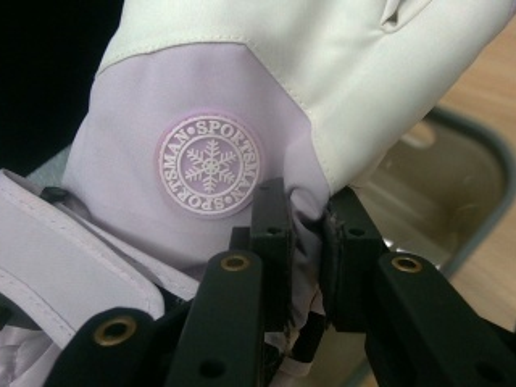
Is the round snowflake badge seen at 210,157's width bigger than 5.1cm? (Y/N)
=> N.
